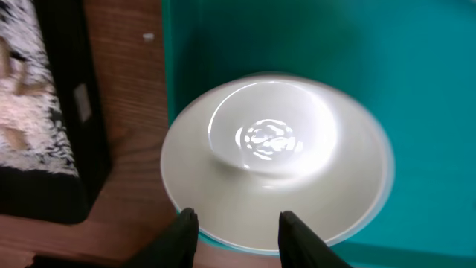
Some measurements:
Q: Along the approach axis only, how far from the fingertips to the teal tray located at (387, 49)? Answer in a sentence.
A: The approach depth from the fingertips to the teal tray located at (387, 49) is about 2.8 inches.
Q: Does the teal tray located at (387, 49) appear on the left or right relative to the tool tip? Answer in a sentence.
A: Compared with the jaws, the teal tray located at (387, 49) is off to the right.
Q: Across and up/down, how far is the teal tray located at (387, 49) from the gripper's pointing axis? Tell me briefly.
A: Shift 3.3 inches right and 2.2 inches up.
